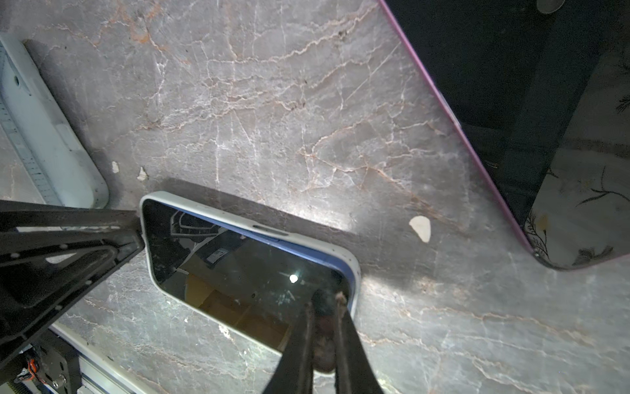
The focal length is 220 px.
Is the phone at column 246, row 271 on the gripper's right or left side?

Left.

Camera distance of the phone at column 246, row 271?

5.1 inches.

